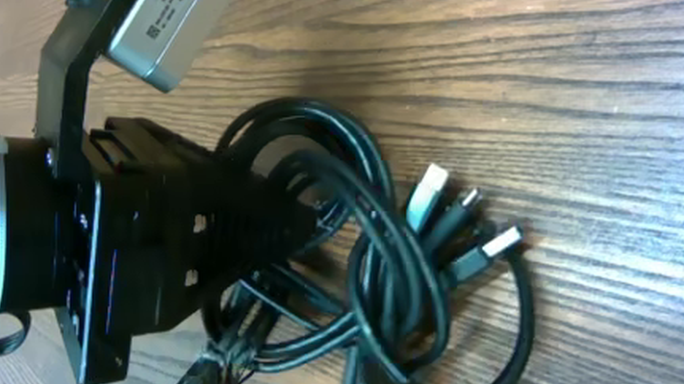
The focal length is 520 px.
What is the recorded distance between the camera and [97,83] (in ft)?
1.35

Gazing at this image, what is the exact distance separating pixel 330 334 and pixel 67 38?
0.13 meters

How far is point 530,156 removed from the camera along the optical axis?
0.18 metres

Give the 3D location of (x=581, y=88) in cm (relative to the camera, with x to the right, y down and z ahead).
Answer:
(7.6, -3.3, 17.1)

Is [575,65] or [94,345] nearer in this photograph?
[94,345]

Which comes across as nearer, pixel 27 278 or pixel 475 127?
pixel 27 278

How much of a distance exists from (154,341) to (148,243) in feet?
0.65

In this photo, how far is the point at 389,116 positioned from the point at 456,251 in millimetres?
64

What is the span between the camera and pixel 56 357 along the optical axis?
16.21 inches

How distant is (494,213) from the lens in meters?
0.18

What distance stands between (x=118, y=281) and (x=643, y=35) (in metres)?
0.17

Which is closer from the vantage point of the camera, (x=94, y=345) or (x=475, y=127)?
(x=94, y=345)

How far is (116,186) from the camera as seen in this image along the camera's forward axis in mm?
137

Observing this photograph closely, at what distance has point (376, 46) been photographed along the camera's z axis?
226 millimetres

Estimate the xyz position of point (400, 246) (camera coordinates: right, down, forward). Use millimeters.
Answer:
(19, 18, 175)

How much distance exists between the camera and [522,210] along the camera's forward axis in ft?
0.59

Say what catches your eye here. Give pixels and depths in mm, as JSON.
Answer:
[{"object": "plugs", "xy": [453, 219], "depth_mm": 185}]

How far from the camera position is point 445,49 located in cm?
20.4
